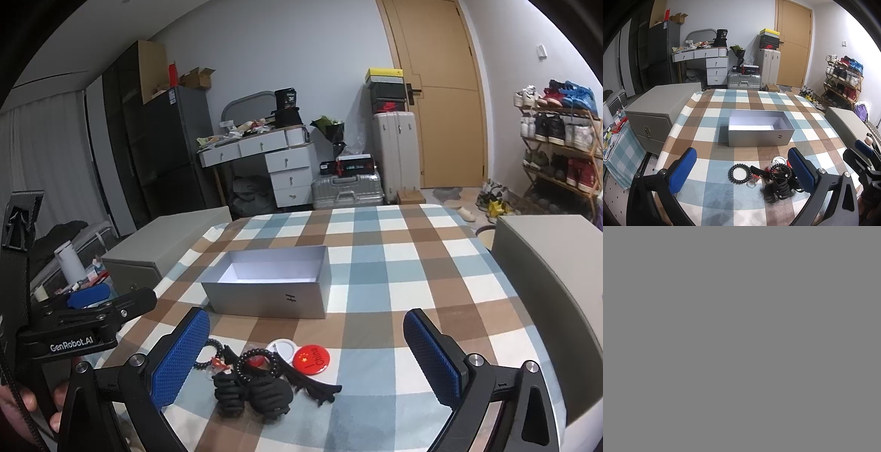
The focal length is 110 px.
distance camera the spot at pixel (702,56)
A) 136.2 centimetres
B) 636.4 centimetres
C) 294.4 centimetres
A) 136.2 centimetres

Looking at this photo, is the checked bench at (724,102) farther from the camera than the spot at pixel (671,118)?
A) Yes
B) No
A) Yes

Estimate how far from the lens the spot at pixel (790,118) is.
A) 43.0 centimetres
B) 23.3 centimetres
A) 43.0 centimetres

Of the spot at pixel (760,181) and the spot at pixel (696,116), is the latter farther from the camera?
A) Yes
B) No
A) Yes

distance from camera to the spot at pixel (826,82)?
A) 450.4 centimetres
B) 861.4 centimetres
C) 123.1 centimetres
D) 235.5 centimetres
C) 123.1 centimetres

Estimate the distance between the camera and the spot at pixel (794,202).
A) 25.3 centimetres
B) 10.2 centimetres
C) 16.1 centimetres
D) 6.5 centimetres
C) 16.1 centimetres

